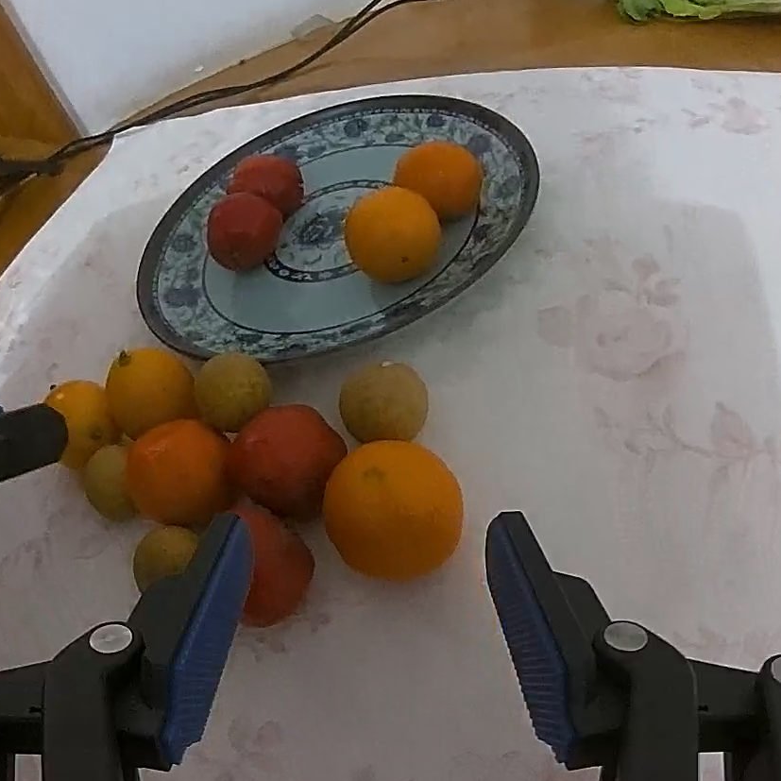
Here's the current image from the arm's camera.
Q1. Does the red fruit located at (x=242, y=221) have a width smaller than 0.5 inches?
A1. No

Q2. the move from the blue-patterned plate located at (x=305, y=302) to the red fruit located at (x=242, y=221) in camera left/right, up/down, forward/back? In inches, please.
A2. 1.1 inches left; 1.3 inches up; 0.2 inches forward

